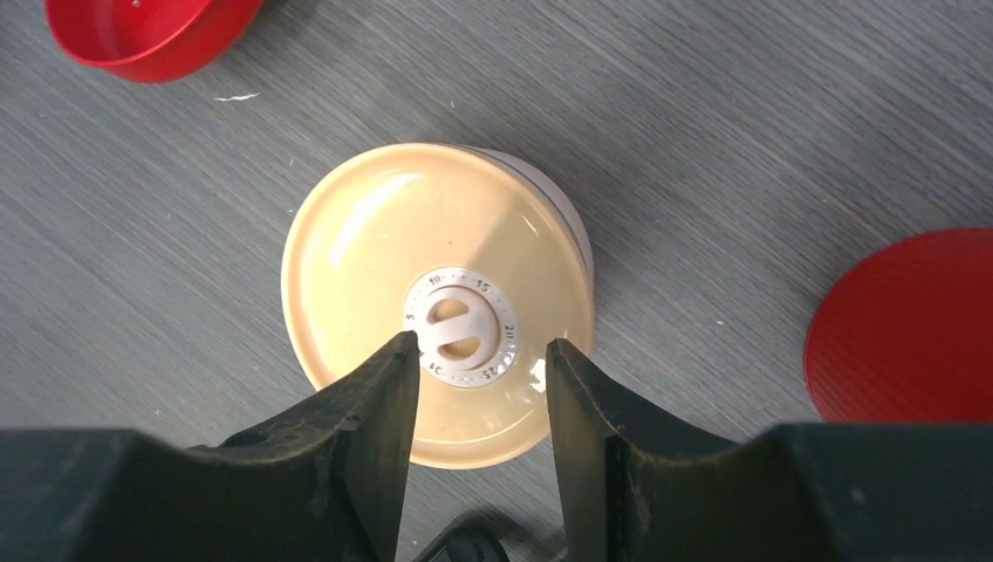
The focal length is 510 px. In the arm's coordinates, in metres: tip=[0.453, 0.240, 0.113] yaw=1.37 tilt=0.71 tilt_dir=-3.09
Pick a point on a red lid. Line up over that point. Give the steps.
Red lid: pixel (898, 354)
Going straight down, the gripper lands at: (494, 328)
Error right in the picture ≈ 0.126 m
Error up in the picture ≈ -0.004 m
Picture right, in the arm's axes = (cos(yaw), sin(yaw)) = (cos(1.37), sin(1.37)) = (0.199, 0.980)
Picture up, in the arm's axes = (-sin(yaw), cos(yaw)) = (-0.980, 0.199)
Move = error right × picture right + error up × picture up = 0.126 × (0.199, 0.980) + (-0.004) × (-0.980, 0.199) = (0.029, 0.123) m
Target = tip + move = (0.453, 0.240) + (0.029, 0.123) = (0.482, 0.363) m
Length of the move = √(0.029² + 0.123²) = 0.126 m
Already lined up (within 0.02 m)? 0.126 ≥ 0.02, so no
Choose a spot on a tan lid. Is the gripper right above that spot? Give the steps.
Tan lid: pixel (436, 248)
Going straight down, the gripper lands at: (494, 328)
Error right in the picture ≈ -0.021 m
Error up in the picture ≈ 0.026 m
Picture right, in the arm's axes = (cos(yaw), sin(yaw)) = (cos(1.37), sin(1.37)) = (0.199, 0.980)
Picture up, in the arm's axes = (-sin(yaw), cos(yaw)) = (-0.980, 0.199)
Move = error right × picture right + error up × picture up = -0.021 × (0.199, 0.980) + 0.026 × (-0.980, 0.199) = (-0.030, -0.015) m
Target = tip + move = (0.453, 0.240) + (-0.030, -0.015) = (0.423, 0.225) m
Length of the move = √((-0.030)² + (-0.015)²) = 0.034 m
Lined up (within 0.02 m)? 0.034 ≥ 0.02, so no
